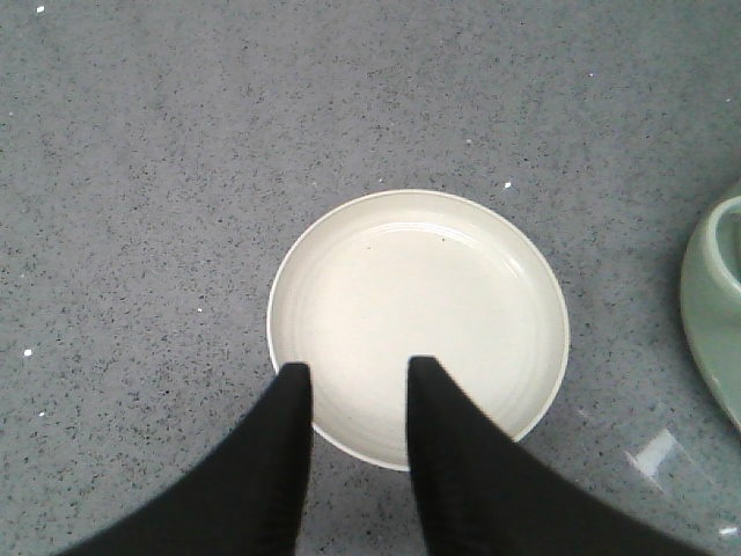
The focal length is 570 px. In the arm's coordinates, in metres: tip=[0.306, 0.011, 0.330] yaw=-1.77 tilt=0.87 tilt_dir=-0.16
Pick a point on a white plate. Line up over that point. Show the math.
White plate: at (405, 272)
Going straight down, the gripper lands at: (365, 502)
Offset right in the picture ≈ 0.028 m
Offset up in the picture ≈ 0.149 m
Picture right, in the arm's axes = (cos(yaw), sin(yaw)) = (cos(-1.77), sin(-1.77)) = (-0.198, -0.980)
Picture up, in the arm's axes = (-sin(yaw), cos(yaw)) = (0.980, -0.198)
Move = offset right * picture right + offset up * picture up = 0.028 * (-0.198, -0.980) + 0.149 * (0.980, -0.198) = (0.140, -0.057) m
Target = tip + move = (0.306, 0.011) + (0.140, -0.057) = (0.446, -0.046) m
Length of the move = sqrt(0.140^2 + (-0.057)^2) = 0.151 m
Lined up before moving (within 0.02 m)? 0.151 >= 0.02, so no
